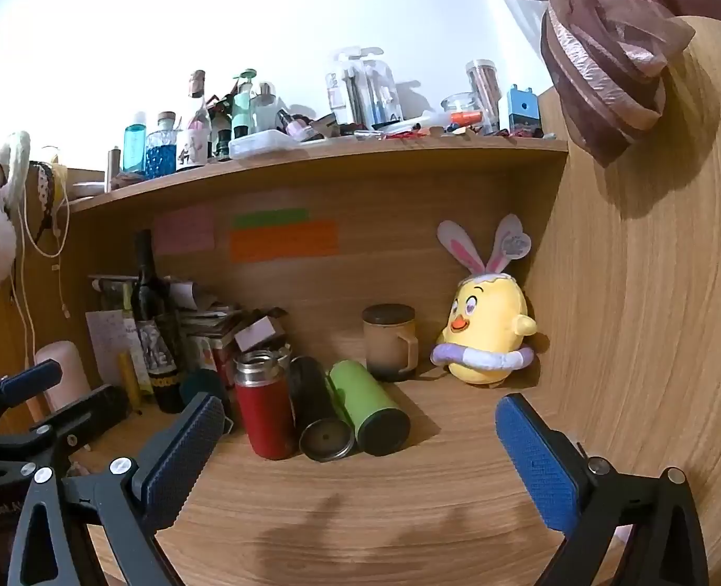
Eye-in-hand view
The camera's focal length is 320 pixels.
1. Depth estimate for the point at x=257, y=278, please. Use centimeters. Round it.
59
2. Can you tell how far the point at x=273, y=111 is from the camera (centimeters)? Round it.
43
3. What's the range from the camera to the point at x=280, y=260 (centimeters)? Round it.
59
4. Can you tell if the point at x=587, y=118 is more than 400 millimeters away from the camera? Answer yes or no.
No
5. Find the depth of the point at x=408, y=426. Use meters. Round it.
0.35
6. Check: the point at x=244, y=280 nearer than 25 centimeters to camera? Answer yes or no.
No
